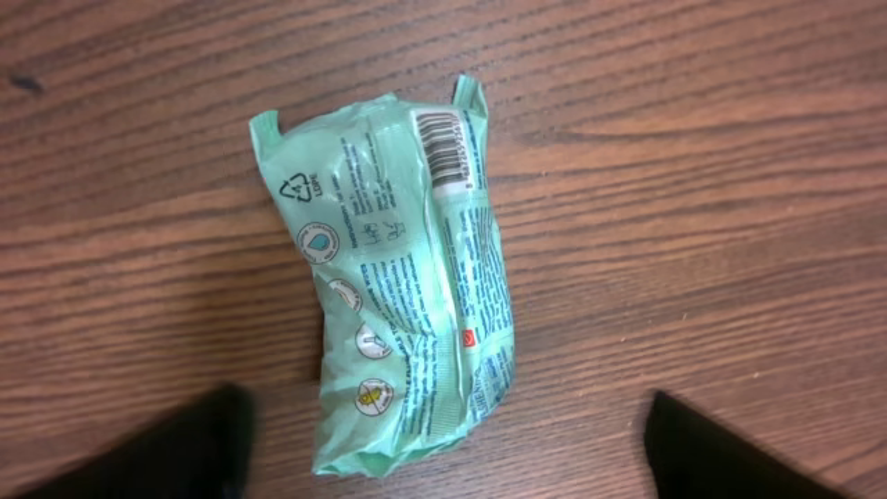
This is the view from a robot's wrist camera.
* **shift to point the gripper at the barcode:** 0.1 centimeters left / 4.5 centimeters up.
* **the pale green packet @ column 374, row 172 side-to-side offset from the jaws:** 2.1 centimeters left.
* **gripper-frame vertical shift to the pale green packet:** 3.3 centimeters up.
